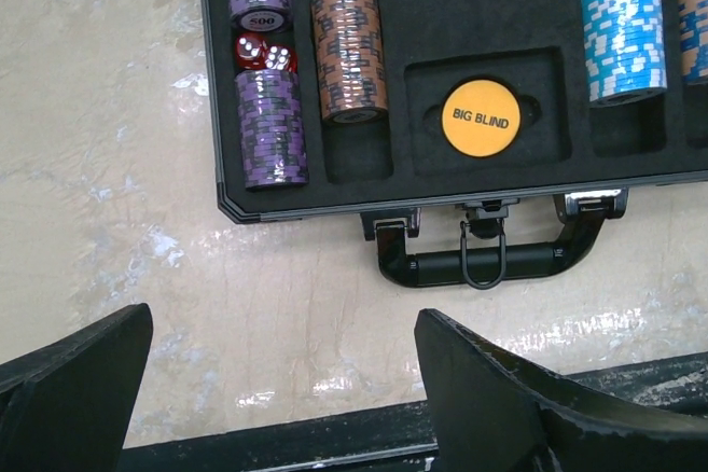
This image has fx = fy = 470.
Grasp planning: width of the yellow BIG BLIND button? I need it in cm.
about 4.8 cm

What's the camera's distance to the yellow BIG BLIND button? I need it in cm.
about 29.2 cm

